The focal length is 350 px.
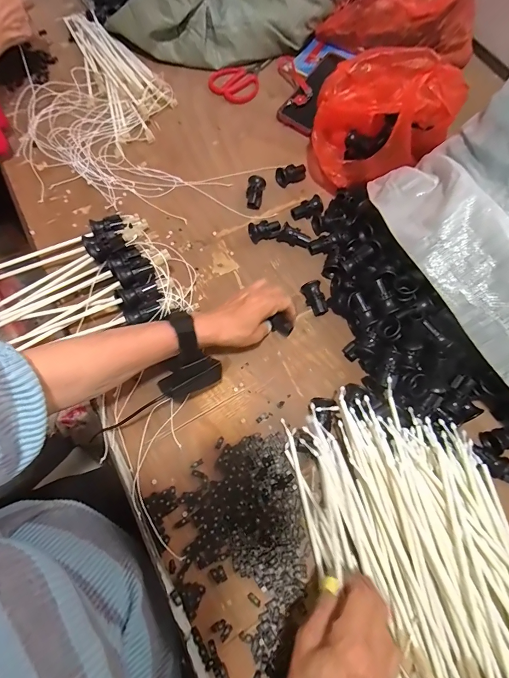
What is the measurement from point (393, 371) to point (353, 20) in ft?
2.12

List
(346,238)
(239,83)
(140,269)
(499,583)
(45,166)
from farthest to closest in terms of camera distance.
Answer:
(239,83) → (45,166) → (346,238) → (140,269) → (499,583)

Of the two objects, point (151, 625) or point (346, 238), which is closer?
point (151, 625)

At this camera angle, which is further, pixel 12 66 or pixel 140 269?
pixel 12 66

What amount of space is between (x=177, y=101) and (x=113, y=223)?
0.955ft

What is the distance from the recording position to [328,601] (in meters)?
0.31

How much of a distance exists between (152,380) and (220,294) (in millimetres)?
155

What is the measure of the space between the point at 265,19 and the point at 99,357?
2.224 feet

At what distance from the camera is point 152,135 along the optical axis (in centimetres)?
60.7

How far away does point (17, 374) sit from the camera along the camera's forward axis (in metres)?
0.27

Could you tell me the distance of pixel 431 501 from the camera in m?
0.37

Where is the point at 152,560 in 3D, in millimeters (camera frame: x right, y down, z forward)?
(-109, 237, 374)

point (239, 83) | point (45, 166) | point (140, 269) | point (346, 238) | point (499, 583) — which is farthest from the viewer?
point (239, 83)

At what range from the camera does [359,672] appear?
0.26 meters

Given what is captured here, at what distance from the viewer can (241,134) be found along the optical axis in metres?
0.62

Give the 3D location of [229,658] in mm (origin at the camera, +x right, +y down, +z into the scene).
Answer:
(-25, 320, 350)

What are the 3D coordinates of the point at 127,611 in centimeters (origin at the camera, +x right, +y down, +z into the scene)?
(-12.4, 26.7, 34.3)

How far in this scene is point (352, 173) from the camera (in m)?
0.53

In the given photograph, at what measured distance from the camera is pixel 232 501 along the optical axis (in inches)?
15.78

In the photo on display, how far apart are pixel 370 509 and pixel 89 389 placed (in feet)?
1.04

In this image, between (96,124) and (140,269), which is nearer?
(140,269)

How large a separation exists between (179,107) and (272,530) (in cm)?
69.4

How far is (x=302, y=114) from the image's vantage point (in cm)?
62.7
